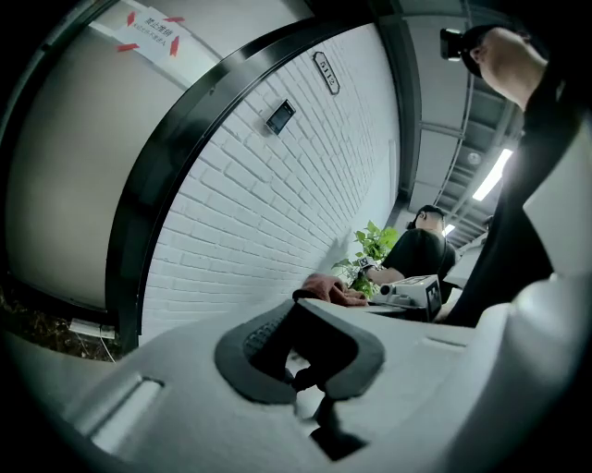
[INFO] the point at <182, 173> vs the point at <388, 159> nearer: The point at <182, 173>.
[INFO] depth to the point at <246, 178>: 502 mm.
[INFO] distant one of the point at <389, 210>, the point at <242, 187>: The point at <389, 210>.
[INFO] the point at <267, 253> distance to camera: 750 mm.
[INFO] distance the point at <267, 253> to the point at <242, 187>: 381 mm.
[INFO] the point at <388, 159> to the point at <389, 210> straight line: 1738 mm.
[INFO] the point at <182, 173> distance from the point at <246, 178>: 231 mm.
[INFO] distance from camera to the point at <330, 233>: 1177 mm.
